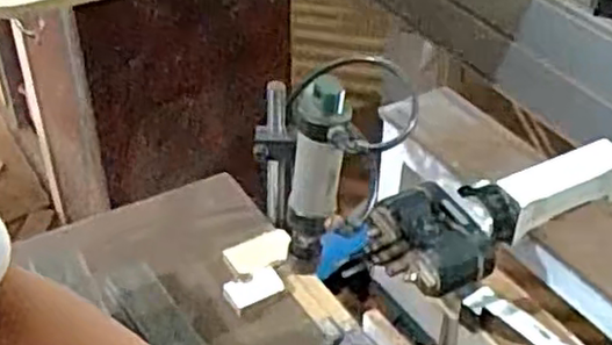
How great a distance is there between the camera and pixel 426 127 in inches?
47.41

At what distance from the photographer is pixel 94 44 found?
5.523 feet

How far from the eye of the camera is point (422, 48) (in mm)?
2029

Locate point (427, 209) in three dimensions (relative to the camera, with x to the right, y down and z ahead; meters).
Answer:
(0.146, 0.044, 0.938)

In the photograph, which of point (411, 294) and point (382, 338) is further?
point (411, 294)

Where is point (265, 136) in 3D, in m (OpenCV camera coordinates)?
(-0.047, -0.042, 0.910)

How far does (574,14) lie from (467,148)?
21.91 inches

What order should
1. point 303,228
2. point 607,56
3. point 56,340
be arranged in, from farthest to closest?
point 607,56, point 303,228, point 56,340

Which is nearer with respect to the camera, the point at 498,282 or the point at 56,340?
the point at 56,340

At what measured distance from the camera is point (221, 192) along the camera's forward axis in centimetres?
103.3

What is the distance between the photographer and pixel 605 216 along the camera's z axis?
102.9cm

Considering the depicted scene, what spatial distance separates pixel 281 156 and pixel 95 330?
1.356ft

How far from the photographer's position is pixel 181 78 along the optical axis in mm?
1681

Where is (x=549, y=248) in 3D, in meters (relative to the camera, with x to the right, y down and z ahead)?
(0.307, 0.095, 0.989)

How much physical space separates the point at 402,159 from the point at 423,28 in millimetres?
855

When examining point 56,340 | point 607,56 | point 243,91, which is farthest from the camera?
point 243,91

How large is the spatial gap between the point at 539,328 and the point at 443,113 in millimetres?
350

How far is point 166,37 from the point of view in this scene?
163.0cm

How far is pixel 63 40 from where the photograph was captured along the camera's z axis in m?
1.705

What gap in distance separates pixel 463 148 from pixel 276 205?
13.58 inches

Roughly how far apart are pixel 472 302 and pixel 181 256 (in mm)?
489

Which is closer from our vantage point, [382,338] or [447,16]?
[382,338]

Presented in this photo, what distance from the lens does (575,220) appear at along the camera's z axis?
102.6cm
